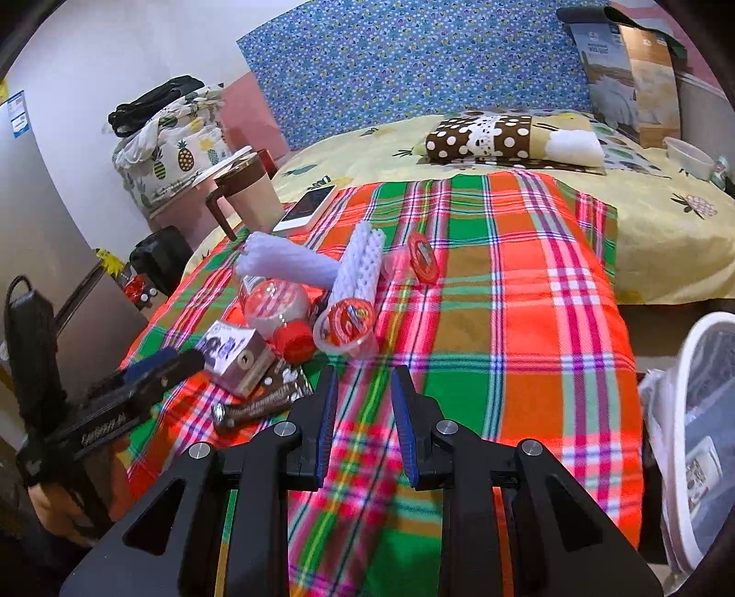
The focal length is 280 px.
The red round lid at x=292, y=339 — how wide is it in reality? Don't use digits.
Three centimetres

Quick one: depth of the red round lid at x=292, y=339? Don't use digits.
Twenty centimetres

